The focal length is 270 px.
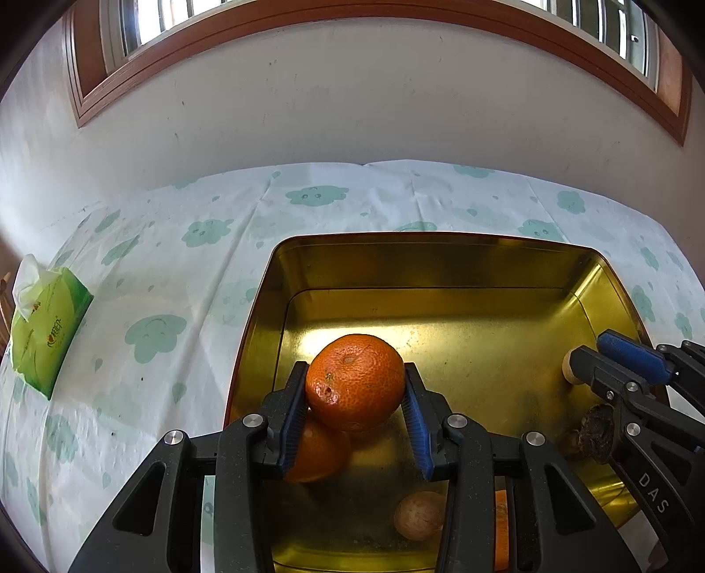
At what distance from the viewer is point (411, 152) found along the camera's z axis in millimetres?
416

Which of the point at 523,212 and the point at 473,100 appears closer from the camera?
the point at 523,212

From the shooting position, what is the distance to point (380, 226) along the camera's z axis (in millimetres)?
233

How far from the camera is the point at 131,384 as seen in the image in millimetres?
143

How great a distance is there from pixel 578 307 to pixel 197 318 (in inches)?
11.99

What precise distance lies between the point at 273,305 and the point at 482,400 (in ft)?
0.432

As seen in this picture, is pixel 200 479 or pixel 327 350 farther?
pixel 327 350

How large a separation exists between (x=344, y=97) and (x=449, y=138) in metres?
0.189

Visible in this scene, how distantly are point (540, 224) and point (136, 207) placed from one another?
569mm

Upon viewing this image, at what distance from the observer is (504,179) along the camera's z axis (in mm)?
292

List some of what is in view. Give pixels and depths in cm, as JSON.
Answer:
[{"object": "orange", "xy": [354, 382], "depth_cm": 9.3}]

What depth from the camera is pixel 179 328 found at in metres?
0.174

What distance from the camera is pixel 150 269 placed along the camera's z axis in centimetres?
21.9

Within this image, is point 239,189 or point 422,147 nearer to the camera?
point 239,189

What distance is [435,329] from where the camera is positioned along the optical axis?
6.56 inches

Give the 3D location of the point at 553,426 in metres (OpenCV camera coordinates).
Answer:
(0.121, 0.078, 0.118)

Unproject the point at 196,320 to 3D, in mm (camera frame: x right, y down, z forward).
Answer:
(-119, 16, 178)

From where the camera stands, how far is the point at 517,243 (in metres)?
0.149
